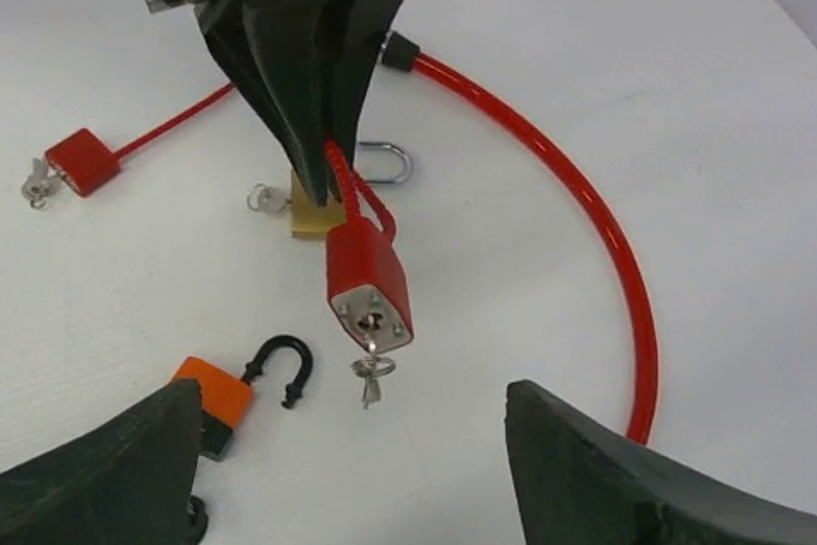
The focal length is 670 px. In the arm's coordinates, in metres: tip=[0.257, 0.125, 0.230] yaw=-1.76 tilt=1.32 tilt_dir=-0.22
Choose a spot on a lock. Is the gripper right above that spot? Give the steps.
Lock: at (225, 393)
Where the gripper would land: (306, 535)
Error right in the picture ≈ -0.047 m
Error up in the picture ≈ 0.069 m
Picture right, in the arm's axes = (cos(yaw), sin(yaw)) = (cos(-1.76), sin(-1.76)) = (-0.188, -0.982)
Picture up, in the arm's axes = (-sin(yaw), cos(yaw)) = (0.982, -0.188)
Move = error right × picture right + error up × picture up = -0.047 × (-0.188, -0.982) + 0.069 × (0.982, -0.188) = (0.077, 0.033) m
Goal = tip + move = (0.257, 0.125) + (0.077, 0.033) = (0.334, 0.158) m
Length of the move = √(0.077² + 0.033²) = 0.084 m
Lined up (within 0.02 m)? 0.084 ≥ 0.02, so no
